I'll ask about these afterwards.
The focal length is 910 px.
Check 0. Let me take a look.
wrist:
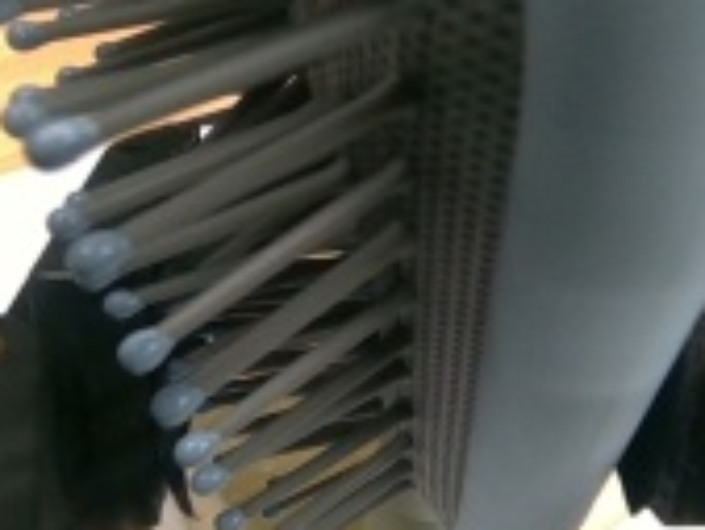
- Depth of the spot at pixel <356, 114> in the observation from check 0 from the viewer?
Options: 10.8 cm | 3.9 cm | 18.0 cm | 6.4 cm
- 6.4 cm
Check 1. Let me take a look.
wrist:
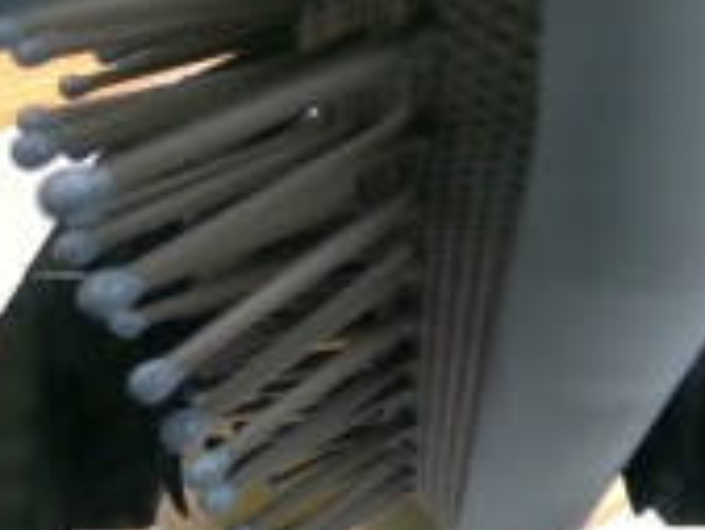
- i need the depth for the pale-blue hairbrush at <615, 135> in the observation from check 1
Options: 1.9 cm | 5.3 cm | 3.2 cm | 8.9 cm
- 5.3 cm
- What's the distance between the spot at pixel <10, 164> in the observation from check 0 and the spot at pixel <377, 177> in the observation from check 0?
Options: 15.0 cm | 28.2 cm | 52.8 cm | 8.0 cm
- 28.2 cm
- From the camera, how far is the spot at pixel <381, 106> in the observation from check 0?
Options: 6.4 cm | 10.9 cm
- 6.4 cm
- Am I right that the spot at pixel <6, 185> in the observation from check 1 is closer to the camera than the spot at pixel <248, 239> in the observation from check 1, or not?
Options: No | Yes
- No
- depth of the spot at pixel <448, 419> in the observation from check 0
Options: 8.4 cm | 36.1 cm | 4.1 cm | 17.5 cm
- 8.4 cm
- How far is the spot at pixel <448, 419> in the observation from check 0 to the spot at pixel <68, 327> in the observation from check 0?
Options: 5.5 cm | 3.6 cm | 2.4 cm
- 3.6 cm
